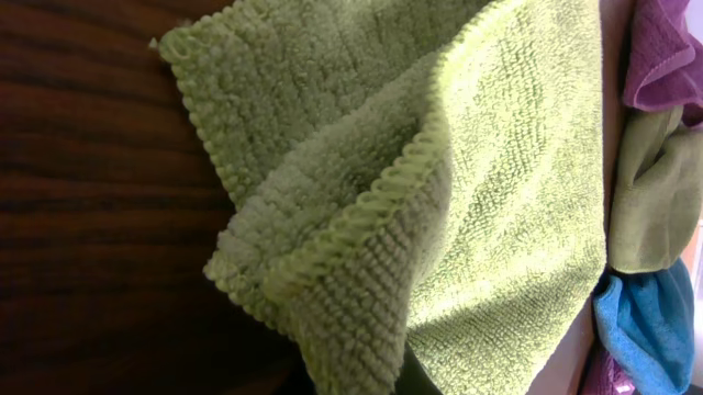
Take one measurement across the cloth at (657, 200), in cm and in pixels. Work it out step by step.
Actual size ≈ 15.0 cm
Edge pixels: (649, 271), (669, 110)
Size in the image = √((669 - 649)² + (271 - 110)²) = 162 px
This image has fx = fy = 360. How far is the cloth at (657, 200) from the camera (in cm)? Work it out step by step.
Depth = focal length × actual size / size in the image = 360 × 15.0 / 162 = 33.3 cm
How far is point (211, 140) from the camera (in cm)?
6.5
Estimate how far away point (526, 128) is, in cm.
12.5
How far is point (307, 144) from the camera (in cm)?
7.4
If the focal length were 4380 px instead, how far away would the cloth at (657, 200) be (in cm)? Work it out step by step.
Depth = focal length × actual size / size in the image = 4380 × 15.0 / 162 = 405.6 cm
